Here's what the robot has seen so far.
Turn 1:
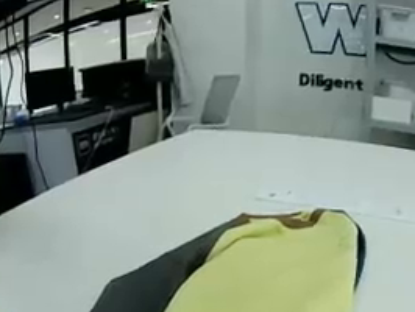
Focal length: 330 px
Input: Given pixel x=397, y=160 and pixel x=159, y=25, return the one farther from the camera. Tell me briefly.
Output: I'd go with pixel x=159, y=25.
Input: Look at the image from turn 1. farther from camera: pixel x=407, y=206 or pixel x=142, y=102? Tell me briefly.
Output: It's pixel x=142, y=102.
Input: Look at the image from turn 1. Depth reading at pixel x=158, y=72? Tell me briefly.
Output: 8.8 feet, roughly.
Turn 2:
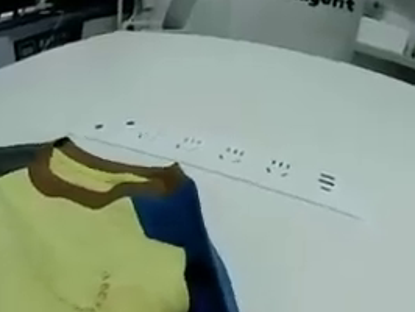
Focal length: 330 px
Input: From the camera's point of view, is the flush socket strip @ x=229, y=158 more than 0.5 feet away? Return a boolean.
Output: true
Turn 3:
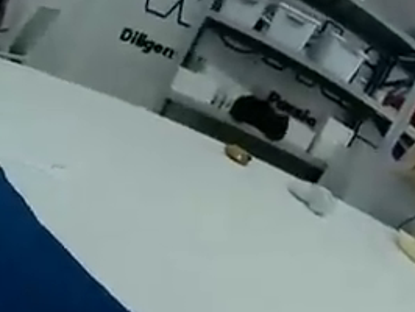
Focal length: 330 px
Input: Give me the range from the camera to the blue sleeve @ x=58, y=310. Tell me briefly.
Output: It's roughly 0.7 feet from the lens.
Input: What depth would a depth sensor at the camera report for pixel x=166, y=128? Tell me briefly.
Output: Around 2.9 feet.
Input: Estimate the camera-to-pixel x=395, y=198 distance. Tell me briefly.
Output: 3.7 feet, roughly.
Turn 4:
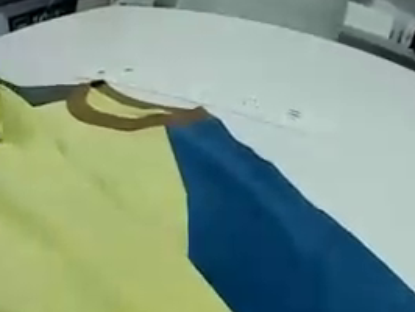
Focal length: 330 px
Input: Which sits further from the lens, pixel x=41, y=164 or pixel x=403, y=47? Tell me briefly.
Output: Pixel x=403, y=47 is the more distant one.
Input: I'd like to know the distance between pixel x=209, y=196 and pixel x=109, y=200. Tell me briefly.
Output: I get 0.2 feet.
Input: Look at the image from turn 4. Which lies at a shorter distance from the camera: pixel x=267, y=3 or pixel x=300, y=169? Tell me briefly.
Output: That's pixel x=300, y=169.
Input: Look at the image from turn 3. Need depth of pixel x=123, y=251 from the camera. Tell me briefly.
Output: The camera is 1.1 feet from pixel x=123, y=251.
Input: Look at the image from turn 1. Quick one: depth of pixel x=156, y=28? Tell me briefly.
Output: Looks like 8.7 feet.
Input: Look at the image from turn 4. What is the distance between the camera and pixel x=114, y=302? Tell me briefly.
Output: Somewhere near 0.4 feet.
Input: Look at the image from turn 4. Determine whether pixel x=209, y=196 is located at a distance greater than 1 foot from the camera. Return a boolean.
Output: false
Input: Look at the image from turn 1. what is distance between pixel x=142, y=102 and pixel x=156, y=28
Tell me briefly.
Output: My estimate is 2.1 feet.
